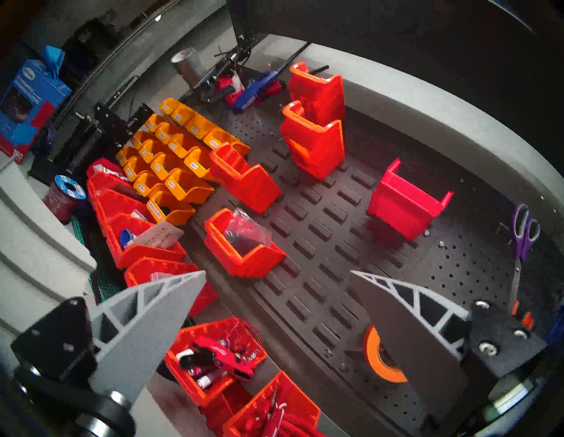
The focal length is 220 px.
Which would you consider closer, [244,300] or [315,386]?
[315,386]

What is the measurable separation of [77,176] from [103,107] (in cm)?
27.0

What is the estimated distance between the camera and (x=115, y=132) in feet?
1.895

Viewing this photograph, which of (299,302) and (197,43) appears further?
(197,43)

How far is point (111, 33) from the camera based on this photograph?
8.147ft

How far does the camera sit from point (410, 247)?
1.320 feet

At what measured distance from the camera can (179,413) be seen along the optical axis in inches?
11.83

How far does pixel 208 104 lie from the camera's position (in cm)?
72.5

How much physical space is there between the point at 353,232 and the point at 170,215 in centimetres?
43.0

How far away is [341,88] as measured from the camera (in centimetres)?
43.1

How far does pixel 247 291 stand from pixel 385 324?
427 millimetres

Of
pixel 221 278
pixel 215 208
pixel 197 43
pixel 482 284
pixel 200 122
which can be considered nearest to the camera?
pixel 482 284

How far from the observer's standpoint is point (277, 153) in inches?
22.22

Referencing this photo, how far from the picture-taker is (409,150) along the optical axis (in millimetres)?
463

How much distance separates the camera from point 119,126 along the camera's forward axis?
578 mm

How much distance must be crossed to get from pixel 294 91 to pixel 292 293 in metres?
0.433

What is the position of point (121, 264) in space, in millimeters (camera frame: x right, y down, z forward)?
(-306, 94, 384)

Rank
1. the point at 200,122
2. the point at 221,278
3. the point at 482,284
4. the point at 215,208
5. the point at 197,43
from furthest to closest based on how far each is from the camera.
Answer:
the point at 197,43, the point at 200,122, the point at 215,208, the point at 221,278, the point at 482,284

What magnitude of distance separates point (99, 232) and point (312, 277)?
1.939 ft

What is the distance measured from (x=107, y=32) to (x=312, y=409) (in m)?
4.737

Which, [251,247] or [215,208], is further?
[215,208]

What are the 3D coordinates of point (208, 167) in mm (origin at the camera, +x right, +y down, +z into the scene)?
(-190, -135, 574)

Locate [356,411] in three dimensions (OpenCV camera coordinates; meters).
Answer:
(0.147, 0.366, 0.337)
